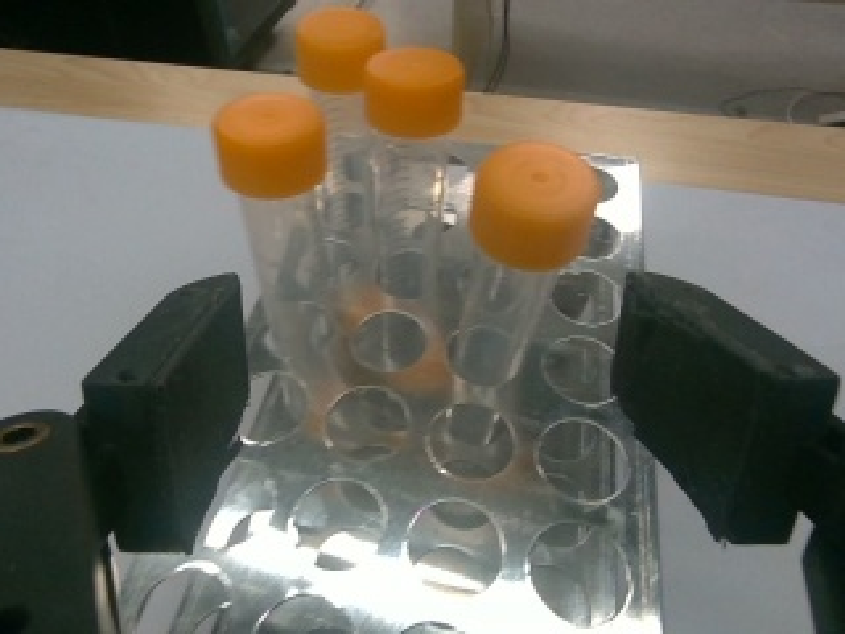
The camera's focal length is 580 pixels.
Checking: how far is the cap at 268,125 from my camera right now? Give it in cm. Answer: 10.3 centimetres
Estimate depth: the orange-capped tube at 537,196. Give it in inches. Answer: 3.6 inches
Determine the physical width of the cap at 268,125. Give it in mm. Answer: 19 millimetres
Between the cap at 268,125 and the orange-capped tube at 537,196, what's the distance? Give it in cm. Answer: 5.0 centimetres
